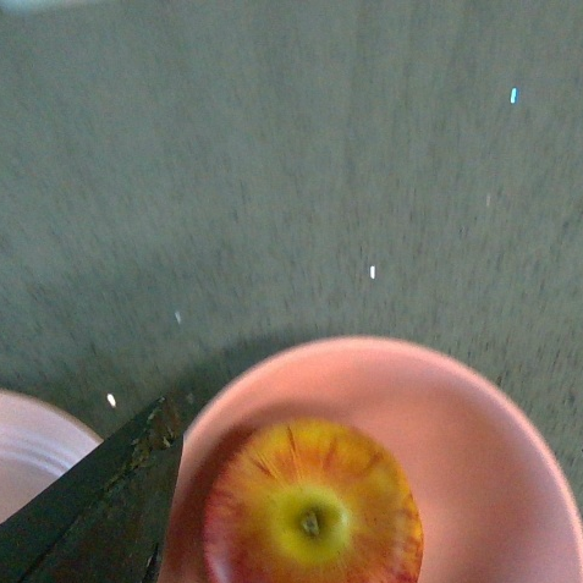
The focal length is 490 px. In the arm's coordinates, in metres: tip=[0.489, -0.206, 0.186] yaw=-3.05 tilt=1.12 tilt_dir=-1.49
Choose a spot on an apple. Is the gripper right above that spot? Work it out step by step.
Apple: pixel (313, 520)
Going straight down, the gripper lands at: (349, 471)
Error right in the picture ≈ -0.010 m
Error up in the picture ≈ -0.013 m
Picture right, in the arm's axes = (cos(yaw), sin(yaw)) = (cos(-3.05), sin(-3.05)) = (-0.996, -0.091)
Picture up, in the arm's axes = (-sin(yaw), cos(yaw)) = (0.091, -0.996)
Move = error right * picture right + error up * picture up = -0.010 * (-0.996, -0.091) + (-0.013) * (0.091, -0.996) = (0.009, 0.014) m
New position = tip + move = (0.489, -0.206) + (0.009, 0.014) = (0.498, -0.192) m
Length of the move = sqrt(0.009^2 + 0.014^2) = 0.017 m
Lined up (within 0.02 m)? 0.017 < 0.02, so yes
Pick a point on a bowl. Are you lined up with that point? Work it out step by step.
Bowl: pixel (490, 452)
Going straight down, the gripper lands at: (349, 471)
Error right in the picture ≈ 0.051 m
Error up in the picture ≈ 0.013 m
Picture right, in the arm's axes = (cos(yaw), sin(yaw)) = (cos(-3.05), sin(-3.05)) = (-0.996, -0.091)
Picture up, in the arm's axes = (-sin(yaw), cos(yaw)) = (0.091, -0.996)
Move = error right * picture right + error up * picture up = 0.051 * (-0.996, -0.091) + 0.013 * (0.091, -0.996) = (-0.050, -0.018) m
New position = tip + move = (0.489, -0.206) + (-0.050, -0.018) = (0.439, -0.224) m
Length of the move = sqrt((-0.050)^2 + (-0.018)^2) = 0.053 m
Lined up (within 0.02 m)? 0.053 >= 0.02, so no
